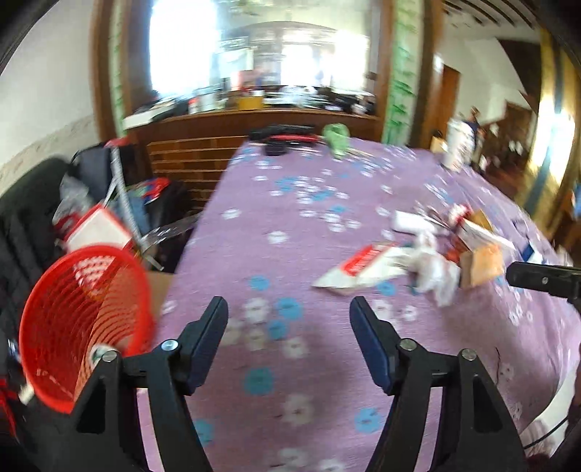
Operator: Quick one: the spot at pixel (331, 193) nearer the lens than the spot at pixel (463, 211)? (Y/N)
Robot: N
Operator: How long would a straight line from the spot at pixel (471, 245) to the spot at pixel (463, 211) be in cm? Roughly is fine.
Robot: roughly 6cm
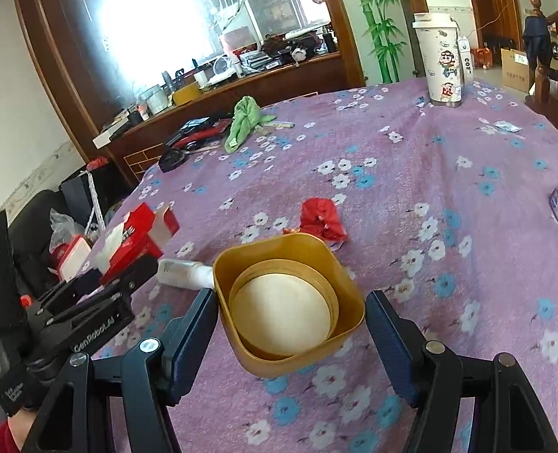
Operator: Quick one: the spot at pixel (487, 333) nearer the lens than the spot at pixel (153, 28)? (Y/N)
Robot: Y
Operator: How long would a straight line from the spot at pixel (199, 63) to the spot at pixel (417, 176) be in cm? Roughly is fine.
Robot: roughly 95cm
